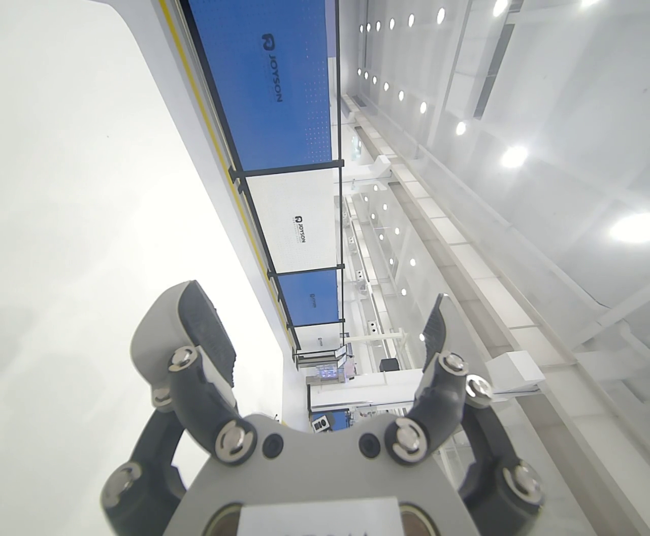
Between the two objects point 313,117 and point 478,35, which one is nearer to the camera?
point 313,117

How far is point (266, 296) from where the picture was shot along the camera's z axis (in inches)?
114.19

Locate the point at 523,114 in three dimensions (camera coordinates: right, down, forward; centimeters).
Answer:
(229.7, -192.1, 251.2)

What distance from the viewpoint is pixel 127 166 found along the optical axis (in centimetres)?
26.5

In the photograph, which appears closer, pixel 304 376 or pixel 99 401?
pixel 99 401

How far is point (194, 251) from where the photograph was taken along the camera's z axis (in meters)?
0.392

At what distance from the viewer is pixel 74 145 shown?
0.203 metres

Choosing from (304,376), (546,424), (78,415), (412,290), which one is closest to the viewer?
(78,415)

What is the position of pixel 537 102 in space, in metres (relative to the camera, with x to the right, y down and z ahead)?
(2.304, -1.941, 2.334)

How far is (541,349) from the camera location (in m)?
2.791

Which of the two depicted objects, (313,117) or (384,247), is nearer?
(313,117)

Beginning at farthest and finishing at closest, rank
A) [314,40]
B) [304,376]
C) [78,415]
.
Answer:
[304,376] > [314,40] > [78,415]

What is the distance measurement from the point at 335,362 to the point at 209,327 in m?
3.895

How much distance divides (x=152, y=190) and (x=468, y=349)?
0.388 metres

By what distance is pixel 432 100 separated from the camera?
3.862 m

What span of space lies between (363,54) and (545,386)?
762.3 cm

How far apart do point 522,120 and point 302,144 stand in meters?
2.589

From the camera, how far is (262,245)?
2763 millimetres

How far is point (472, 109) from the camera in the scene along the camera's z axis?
313.9 cm

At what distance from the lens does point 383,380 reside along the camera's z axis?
3.713 metres

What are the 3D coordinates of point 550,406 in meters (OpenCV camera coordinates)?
(2.787, 1.491, 2.684)

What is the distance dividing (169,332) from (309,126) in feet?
7.691

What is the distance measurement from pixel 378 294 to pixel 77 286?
549.8cm
